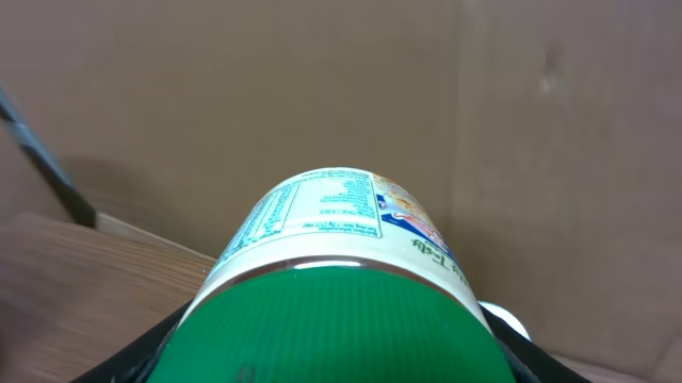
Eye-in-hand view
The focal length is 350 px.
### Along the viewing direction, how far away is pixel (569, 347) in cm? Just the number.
26.0

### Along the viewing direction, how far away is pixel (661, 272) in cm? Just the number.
19.6

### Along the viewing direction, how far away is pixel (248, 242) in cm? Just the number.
7.7

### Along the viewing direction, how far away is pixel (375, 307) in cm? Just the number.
5.5

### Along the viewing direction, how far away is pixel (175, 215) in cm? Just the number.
44.3

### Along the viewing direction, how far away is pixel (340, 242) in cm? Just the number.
6.8

